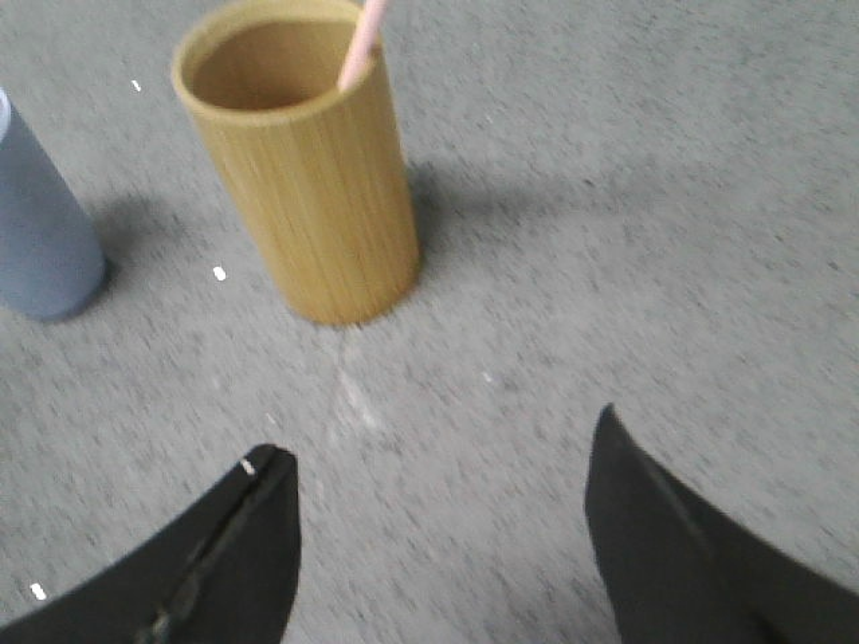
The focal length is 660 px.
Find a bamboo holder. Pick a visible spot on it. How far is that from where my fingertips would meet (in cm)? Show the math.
Where the fingertips would meet: pixel (442, 487), depth ≈ 11.7 cm
Bamboo holder: pixel (305, 153), depth ≈ 24.5 cm
Ahead = object depth - fingertip depth = 24.5 - 11.7 = 12.8 cm
Right of the fingertips ≈ -4.7 cm
Down from the fingertips ≈ -8.8 cm
Distance = √(ahead² + right² + down²) = √(12.8² + (-4.7)² + (-8.8)²) = 16.2 cm
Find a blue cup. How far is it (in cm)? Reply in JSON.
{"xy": [51, 258], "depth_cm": 33.2}
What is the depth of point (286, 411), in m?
0.316
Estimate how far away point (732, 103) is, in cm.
39.5
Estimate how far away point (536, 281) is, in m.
0.340
